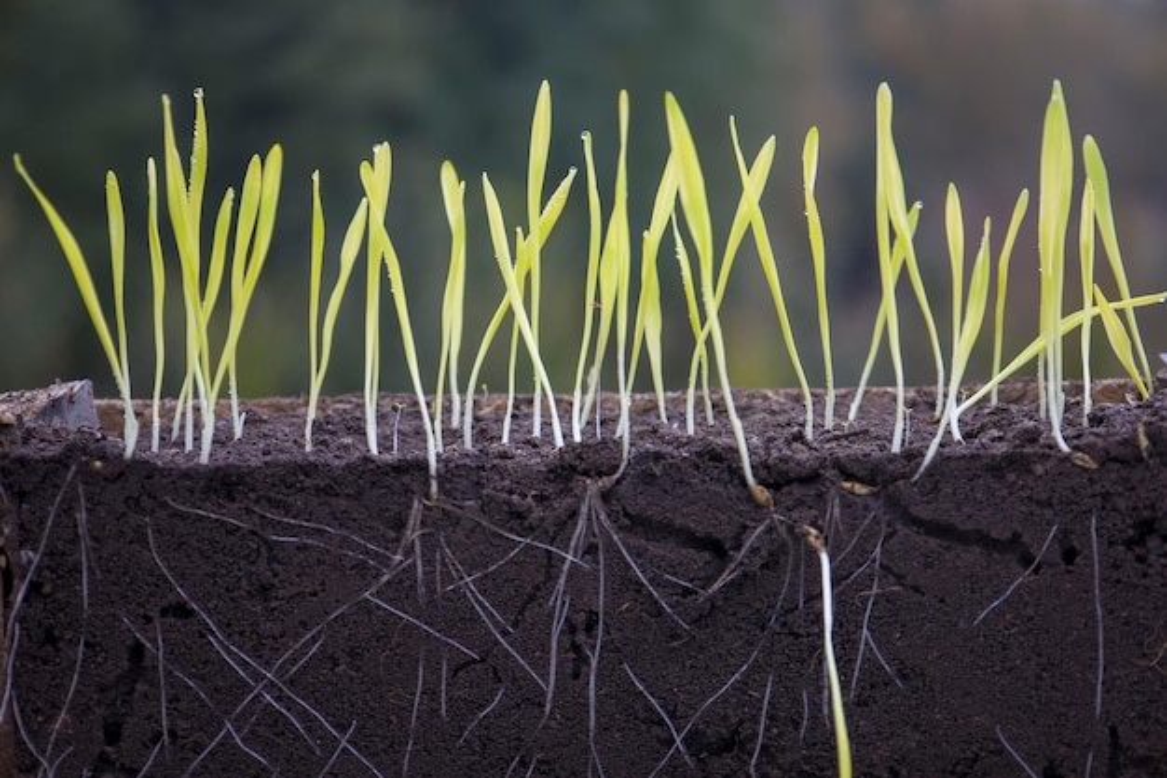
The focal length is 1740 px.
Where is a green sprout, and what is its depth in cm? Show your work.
Position in the image: (707, 269)
Endpoints: (670, 94), (759, 504)
Span in the image = √((759 − 670)² + (504 − 94)²) = 420 px
True span ≈ 10.0 cm
Depth = focal length × true span ÷ span in the image = 1740 × 10.0 ÷ 420 = 41.4 cm
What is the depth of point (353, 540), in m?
0.420
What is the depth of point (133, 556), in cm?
42.1
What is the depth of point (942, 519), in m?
0.415
